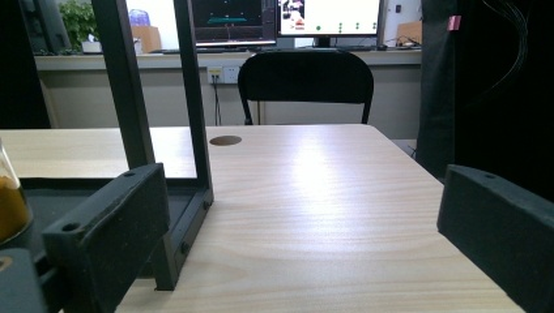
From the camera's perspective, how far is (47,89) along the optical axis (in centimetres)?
151.9

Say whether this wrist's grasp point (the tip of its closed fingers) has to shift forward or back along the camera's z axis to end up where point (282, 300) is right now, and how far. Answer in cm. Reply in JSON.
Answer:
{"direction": "forward", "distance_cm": 4.8}

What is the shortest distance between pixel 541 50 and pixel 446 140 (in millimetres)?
426

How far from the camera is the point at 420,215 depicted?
0.239 m

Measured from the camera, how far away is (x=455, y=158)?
4.047 ft

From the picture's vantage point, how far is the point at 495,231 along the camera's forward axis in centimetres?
7.4

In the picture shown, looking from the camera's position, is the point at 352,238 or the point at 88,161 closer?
the point at 352,238

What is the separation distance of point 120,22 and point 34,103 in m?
1.496

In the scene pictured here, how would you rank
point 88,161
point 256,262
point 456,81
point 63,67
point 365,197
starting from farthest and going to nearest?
1. point 63,67
2. point 456,81
3. point 88,161
4. point 365,197
5. point 256,262

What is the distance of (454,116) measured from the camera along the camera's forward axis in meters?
1.185

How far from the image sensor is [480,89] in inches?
44.78

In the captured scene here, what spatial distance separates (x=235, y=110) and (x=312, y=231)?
4.622 ft

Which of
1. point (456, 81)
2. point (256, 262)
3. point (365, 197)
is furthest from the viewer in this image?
point (456, 81)

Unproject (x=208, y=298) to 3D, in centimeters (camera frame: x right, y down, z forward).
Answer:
(-3.9, 8.1, 16.3)

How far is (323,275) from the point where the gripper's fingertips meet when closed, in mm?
96

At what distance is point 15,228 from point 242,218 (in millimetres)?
167

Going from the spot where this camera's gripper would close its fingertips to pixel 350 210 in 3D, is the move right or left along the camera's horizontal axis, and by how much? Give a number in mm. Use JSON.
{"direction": "right", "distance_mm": 56}

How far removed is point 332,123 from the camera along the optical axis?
59.98 inches

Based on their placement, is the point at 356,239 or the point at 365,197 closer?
the point at 356,239

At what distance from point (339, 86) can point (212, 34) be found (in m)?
1.172

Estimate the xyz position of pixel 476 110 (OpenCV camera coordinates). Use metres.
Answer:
(0.802, -0.187, 1.137)

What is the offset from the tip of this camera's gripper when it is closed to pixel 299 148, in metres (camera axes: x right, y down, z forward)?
(0.024, -0.019, 0.289)

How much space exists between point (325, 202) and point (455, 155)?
1215mm

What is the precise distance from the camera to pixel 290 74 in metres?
0.903

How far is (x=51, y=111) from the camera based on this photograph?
5.131 feet

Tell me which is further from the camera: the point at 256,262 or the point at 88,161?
the point at 88,161

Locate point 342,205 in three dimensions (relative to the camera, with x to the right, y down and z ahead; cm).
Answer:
(6.0, 4.4, 25.7)
